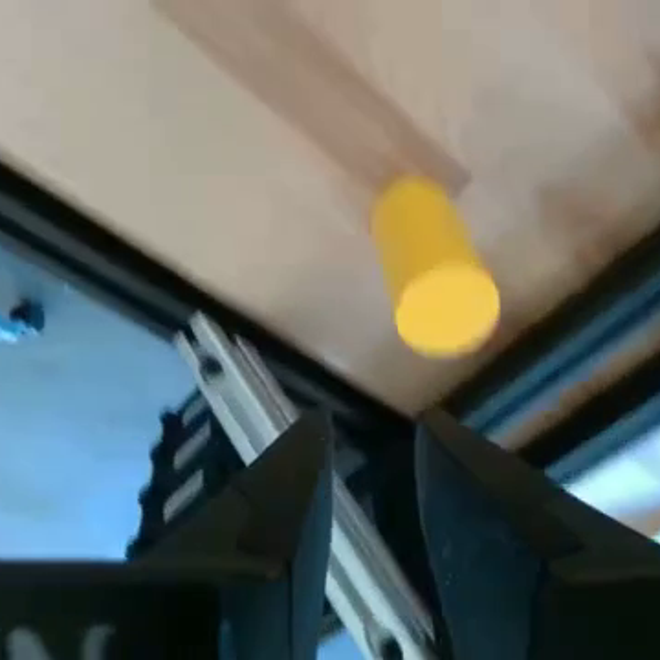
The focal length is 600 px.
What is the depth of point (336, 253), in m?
0.225
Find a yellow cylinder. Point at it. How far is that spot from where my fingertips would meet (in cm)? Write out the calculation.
Where the fingertips would meet: at (380, 434), depth: about 10.9 cm
Yellow cylinder: at (431, 270), depth: about 16.1 cm
Ahead = object depth - fingertip depth = 16.1 - 10.9 = 5.2 cm
Right of the fingertips: about 1.9 cm
Down from the fingertips: about -3.5 cm
Total distance = sqrt(ahead^2 + right^2 + down^2) = sqrt(5.2^2 + 1.9^2 + (-3.5)^2) = 6.5 cm
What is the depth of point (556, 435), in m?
0.276
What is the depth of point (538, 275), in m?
0.236
